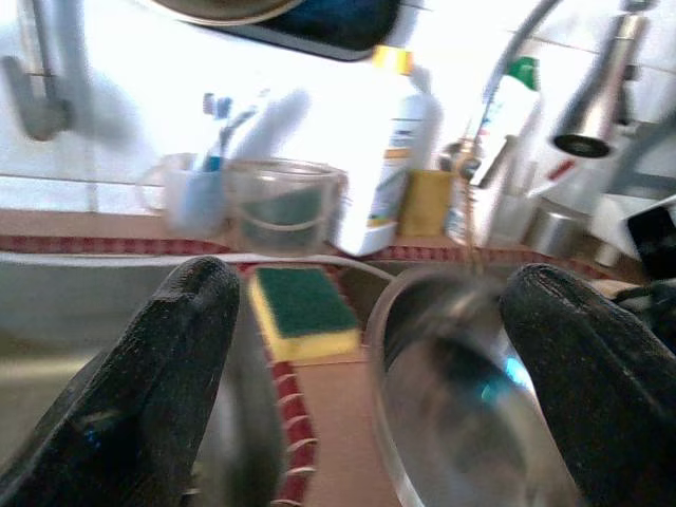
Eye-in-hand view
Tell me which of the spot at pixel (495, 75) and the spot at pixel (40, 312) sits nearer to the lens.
spot at pixel (40, 312)

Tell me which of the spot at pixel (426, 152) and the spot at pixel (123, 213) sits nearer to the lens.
spot at pixel (123, 213)

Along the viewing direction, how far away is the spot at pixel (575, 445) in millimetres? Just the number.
75

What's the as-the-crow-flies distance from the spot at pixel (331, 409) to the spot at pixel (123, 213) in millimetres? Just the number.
348

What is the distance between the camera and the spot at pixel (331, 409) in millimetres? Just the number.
286

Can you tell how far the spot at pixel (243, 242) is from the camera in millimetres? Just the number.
442

